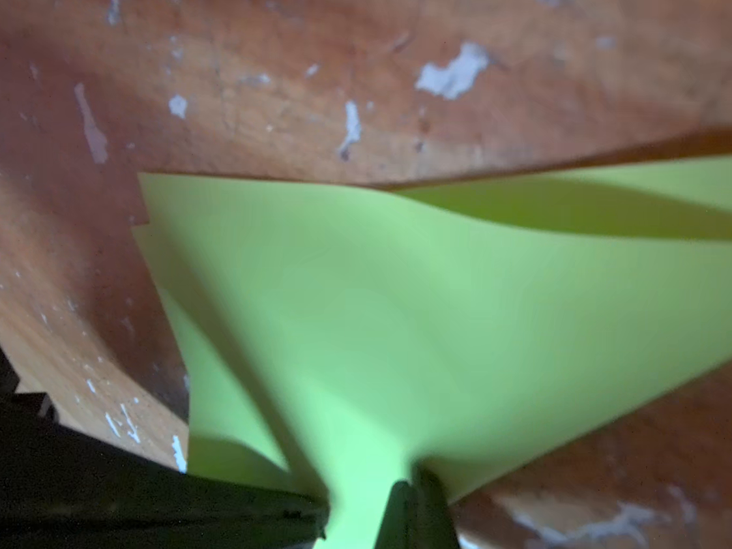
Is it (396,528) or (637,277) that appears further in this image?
(396,528)

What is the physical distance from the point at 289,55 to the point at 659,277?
70 millimetres

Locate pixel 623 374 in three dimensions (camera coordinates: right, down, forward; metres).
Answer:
(0.040, 0.014, 0.064)

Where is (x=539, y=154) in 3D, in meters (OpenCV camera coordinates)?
(0.025, -0.016, 0.061)

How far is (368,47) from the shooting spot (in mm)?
70

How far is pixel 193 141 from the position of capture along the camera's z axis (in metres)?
0.10

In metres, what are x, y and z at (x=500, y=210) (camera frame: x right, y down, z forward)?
(0.021, -0.009, 0.066)

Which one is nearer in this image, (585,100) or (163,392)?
(585,100)

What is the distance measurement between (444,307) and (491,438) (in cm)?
2.6

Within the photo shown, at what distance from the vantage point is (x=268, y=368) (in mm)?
113

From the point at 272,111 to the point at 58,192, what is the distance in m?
0.10

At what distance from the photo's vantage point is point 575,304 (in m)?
0.06

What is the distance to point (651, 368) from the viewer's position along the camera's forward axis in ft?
0.20

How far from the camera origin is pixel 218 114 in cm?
9.5

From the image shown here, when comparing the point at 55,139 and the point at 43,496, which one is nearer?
the point at 43,496

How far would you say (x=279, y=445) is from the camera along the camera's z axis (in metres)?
0.12

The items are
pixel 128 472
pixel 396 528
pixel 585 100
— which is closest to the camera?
pixel 585 100

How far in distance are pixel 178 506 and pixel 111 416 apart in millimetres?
101

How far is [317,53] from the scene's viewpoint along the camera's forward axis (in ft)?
0.25

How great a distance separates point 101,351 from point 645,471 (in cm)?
17.2

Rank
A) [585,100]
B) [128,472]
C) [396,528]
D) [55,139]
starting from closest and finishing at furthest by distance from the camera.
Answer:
[585,100], [396,528], [128,472], [55,139]

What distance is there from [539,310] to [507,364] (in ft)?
0.04

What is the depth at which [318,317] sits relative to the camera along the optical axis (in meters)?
0.10
